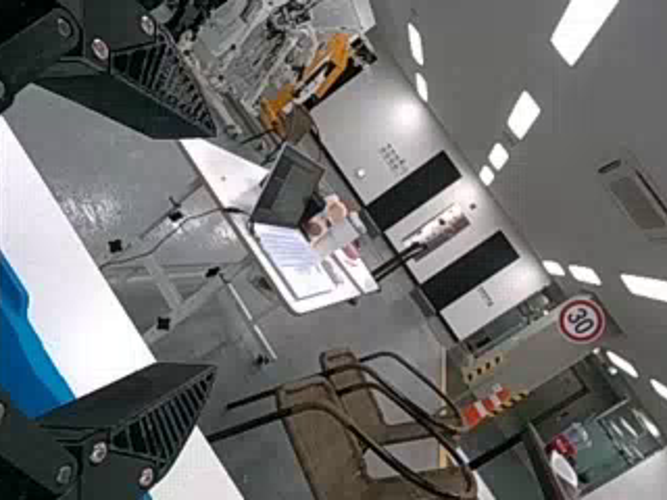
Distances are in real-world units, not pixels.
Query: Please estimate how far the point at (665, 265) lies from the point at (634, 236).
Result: 0.41 metres
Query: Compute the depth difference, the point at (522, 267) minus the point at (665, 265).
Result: 4.80 metres
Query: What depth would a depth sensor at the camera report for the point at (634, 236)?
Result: 4.31 metres
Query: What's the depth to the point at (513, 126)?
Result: 5.45 metres
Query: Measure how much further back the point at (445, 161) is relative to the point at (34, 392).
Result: 8.17 metres
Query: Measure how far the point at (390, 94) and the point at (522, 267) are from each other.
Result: 4.29 metres
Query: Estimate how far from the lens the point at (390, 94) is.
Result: 8.20 metres
